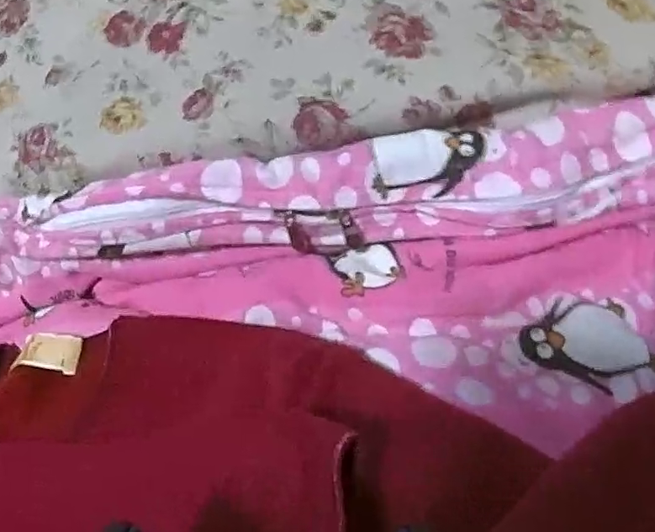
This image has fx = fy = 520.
### is there a tan neck label here
yes

